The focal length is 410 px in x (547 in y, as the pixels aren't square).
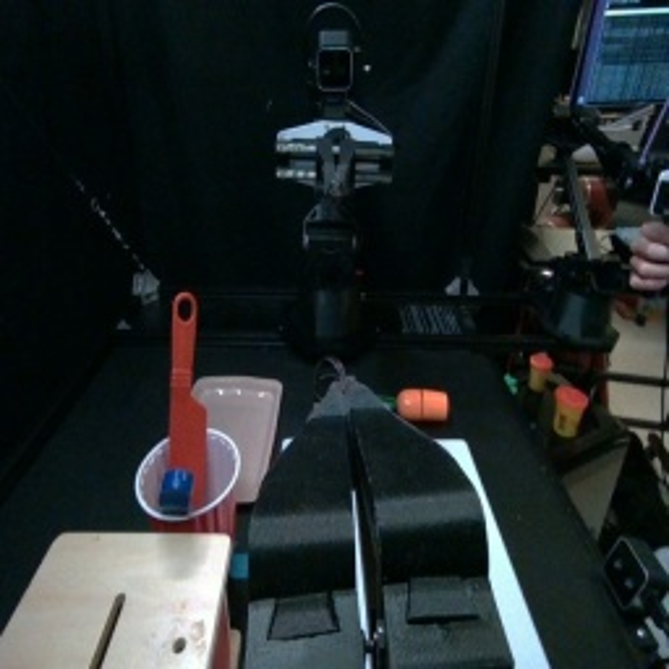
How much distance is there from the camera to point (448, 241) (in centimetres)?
84.9

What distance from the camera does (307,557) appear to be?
7.0cm

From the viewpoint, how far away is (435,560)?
0.07 m

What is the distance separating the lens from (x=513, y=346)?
0.74 meters

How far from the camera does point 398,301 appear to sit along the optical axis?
33.14 inches

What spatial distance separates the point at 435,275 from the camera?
87.4 cm

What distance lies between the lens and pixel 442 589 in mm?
70

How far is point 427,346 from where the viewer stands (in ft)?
2.43

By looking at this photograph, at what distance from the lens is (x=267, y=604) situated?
70mm
